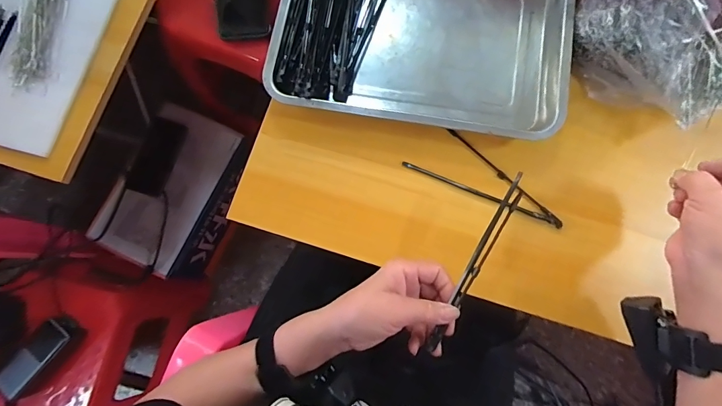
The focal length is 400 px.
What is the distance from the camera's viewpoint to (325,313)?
1.262 ft

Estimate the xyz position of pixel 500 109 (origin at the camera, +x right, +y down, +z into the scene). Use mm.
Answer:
(169, -114, 476)

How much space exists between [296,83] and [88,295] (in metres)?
0.588

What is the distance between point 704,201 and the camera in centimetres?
32.7

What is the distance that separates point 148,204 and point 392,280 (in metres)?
0.656

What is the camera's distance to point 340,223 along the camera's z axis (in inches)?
18.80

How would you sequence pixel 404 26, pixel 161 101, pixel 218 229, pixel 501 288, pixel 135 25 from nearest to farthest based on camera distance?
pixel 501 288 < pixel 404 26 < pixel 135 25 < pixel 161 101 < pixel 218 229

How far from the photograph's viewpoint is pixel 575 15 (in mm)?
450

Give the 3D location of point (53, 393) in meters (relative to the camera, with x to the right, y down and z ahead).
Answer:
(-0.511, 0.314, 0.703)

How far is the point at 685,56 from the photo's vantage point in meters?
0.385

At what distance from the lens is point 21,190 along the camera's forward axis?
1061 millimetres

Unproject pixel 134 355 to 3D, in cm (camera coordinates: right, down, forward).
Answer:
(-52.9, 35.5, 98.2)

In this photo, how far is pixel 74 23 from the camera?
569 millimetres

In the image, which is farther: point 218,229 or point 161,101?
point 218,229

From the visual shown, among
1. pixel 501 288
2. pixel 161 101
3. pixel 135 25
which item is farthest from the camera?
pixel 161 101

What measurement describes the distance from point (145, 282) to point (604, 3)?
844mm

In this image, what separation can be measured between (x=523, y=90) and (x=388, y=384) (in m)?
0.423

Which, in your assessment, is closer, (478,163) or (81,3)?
(478,163)

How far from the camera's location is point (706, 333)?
0.322 meters

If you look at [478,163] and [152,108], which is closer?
[478,163]

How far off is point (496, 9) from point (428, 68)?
117 mm

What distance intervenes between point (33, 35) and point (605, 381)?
1.262 m

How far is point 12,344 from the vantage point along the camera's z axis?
2.284ft
